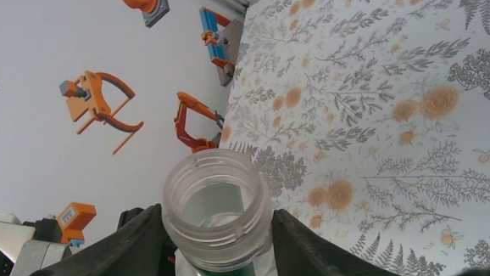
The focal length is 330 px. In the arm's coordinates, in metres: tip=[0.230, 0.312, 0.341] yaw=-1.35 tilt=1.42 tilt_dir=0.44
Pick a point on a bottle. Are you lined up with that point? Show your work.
Bottle: pixel (215, 202)
Going straight down, the gripper lands: right of the picture
Offset right in the picture ~ -0.013 m
Offset up in the picture ~ 0.012 m
Picture right, in the arm's axes = (cos(yaw), sin(yaw)) = (cos(-1.35), sin(-1.35)) = (0.219, -0.976)
Picture up, in the arm's axes = (-sin(yaw), cos(yaw)) = (0.976, 0.219)
Move = offset right * picture right + offset up * picture up = -0.013 * (0.219, -0.976) + 0.012 * (0.976, 0.219) = (0.009, 0.015) m
Goal = tip + move = (0.230, 0.312) + (0.009, 0.015) = (0.239, 0.327) m
Distance to move = sqrt(0.009**2 + 0.015**2) = 0.017 m
Lined up (within 0.02 m)? 0.017 < 0.02, so yes
